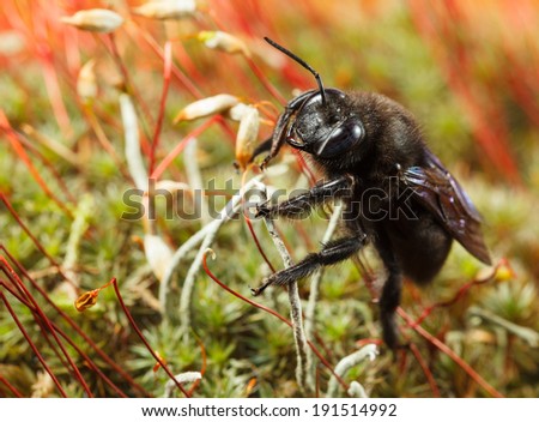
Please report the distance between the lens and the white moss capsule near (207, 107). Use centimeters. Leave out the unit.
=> 8
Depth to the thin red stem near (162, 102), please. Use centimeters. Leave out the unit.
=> 9
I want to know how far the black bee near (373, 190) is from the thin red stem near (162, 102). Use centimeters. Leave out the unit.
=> 2
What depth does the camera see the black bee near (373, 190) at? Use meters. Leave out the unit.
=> 0.08
